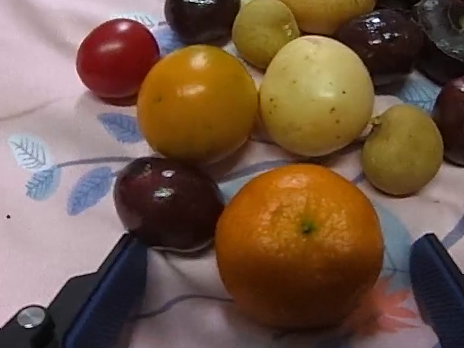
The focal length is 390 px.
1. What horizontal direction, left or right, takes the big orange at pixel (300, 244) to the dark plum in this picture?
Left
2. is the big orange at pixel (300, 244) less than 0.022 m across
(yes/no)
No
